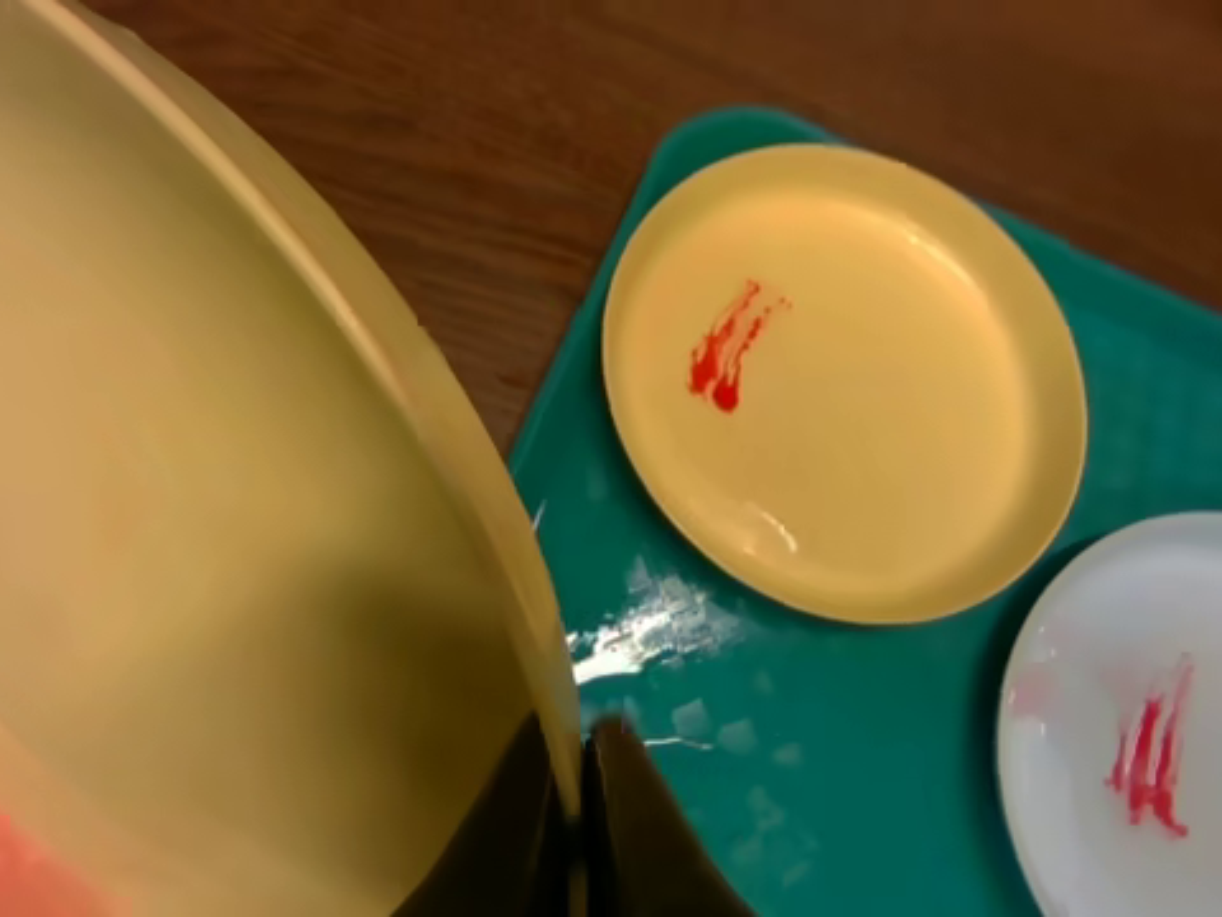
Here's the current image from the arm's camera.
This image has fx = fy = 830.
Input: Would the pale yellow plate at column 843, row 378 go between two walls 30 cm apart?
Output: yes
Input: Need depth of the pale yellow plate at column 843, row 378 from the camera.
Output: 32.0 cm
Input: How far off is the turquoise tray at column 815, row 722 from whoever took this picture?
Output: 28.3 cm
